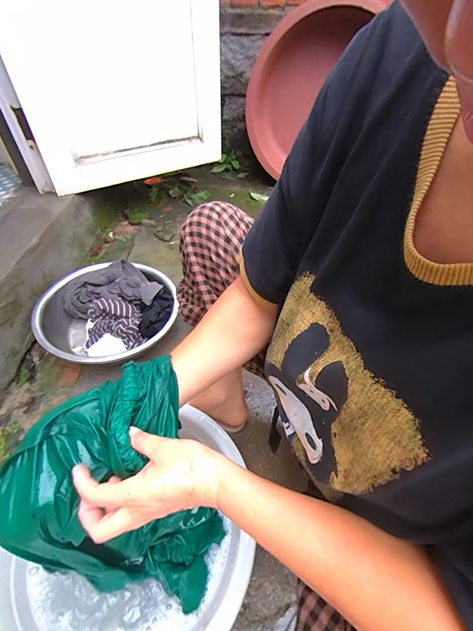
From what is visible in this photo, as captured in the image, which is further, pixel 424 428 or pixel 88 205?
pixel 88 205

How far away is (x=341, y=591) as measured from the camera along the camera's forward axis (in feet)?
0.719

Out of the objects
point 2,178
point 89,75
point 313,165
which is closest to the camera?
point 313,165

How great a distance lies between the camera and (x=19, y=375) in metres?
0.846

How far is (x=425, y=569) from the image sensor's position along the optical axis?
8.12 inches

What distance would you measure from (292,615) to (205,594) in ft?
0.655

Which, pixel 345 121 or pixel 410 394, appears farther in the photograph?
pixel 345 121

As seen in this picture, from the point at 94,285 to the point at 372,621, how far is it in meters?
0.927

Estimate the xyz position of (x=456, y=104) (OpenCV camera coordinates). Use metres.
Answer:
(0.121, -0.116, 0.167)

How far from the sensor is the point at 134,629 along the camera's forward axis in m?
0.438

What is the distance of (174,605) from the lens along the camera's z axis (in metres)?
0.456

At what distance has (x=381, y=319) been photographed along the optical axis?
205mm

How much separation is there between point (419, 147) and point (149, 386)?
33.4cm

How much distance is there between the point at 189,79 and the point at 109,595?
1.491 m

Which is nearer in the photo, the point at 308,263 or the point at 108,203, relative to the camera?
the point at 308,263

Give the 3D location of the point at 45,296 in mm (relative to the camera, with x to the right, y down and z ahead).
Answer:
(-545, -54, 864)

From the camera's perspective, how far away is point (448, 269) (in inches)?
6.21

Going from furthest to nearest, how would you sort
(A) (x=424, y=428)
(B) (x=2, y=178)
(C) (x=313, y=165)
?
(B) (x=2, y=178), (C) (x=313, y=165), (A) (x=424, y=428)

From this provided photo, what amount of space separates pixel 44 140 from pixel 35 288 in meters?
0.459

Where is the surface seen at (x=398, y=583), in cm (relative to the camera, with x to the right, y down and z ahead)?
(11.0, 18.2, 20.5)

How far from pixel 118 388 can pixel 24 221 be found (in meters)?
0.960

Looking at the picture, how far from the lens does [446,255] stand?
181 millimetres

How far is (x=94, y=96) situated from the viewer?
2.945ft
